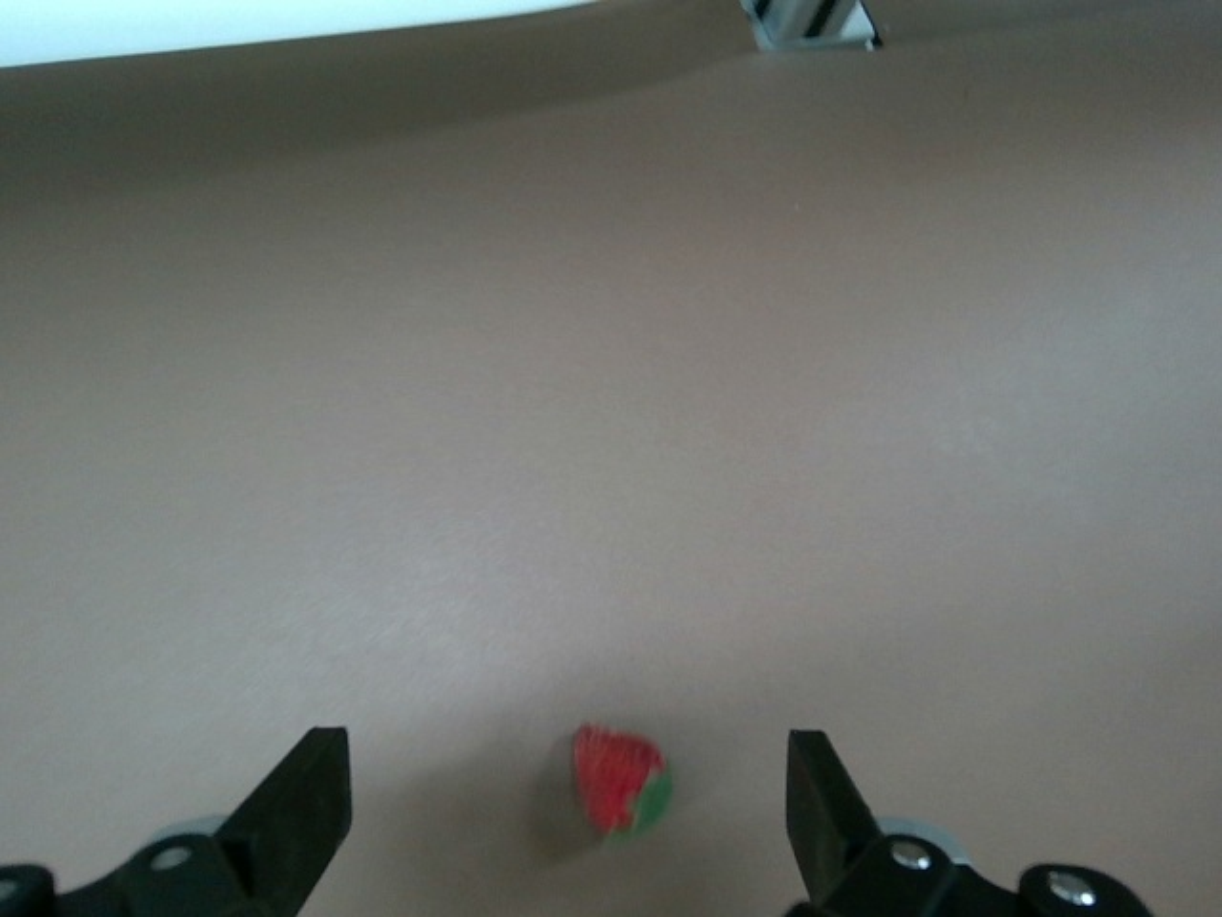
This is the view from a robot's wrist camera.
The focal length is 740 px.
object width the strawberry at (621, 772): 3.2 centimetres
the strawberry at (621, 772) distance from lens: 24.2 centimetres
